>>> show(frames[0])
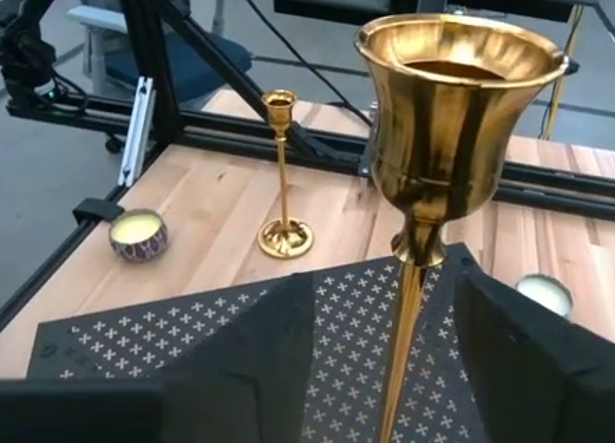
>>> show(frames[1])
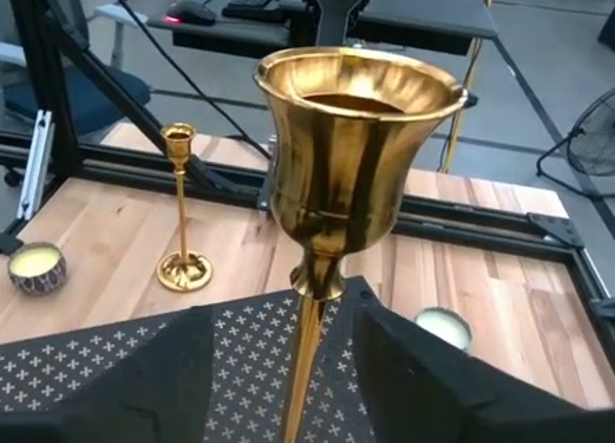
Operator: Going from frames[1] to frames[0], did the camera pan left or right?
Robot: left
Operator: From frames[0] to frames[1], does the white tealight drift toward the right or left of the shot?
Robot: left
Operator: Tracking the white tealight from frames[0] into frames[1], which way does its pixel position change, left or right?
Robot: left
